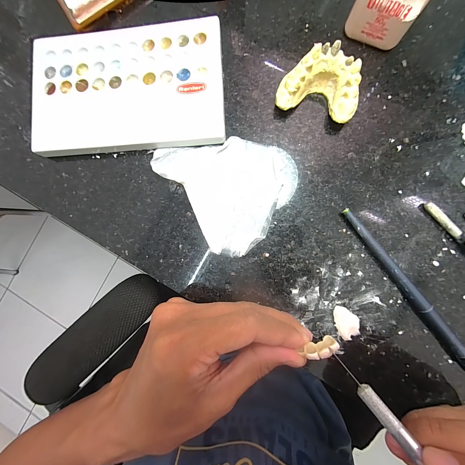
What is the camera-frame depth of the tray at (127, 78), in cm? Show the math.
Opposite edges: (31, 95), (222, 79)
Actual size across the line of sight: about 15.1 cm
Size in the image = sqrt((222 - 31)^2 + (95 - 79)^2) = 192 px
Focal length: about 210 px
Depth = focal length * actual size / size in the image = 210 * 15.1 / 192 = 16.5 cm
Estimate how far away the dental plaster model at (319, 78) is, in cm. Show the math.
Opposite edges: (275, 92), (359, 92)
Actual size across the line of sight: about 5.9 cm
Size in the image = 359 - 275 = 84 px
Depth = focal length * actual size / size in the image = 210 * 5.9 / 84 = 14.8 cm
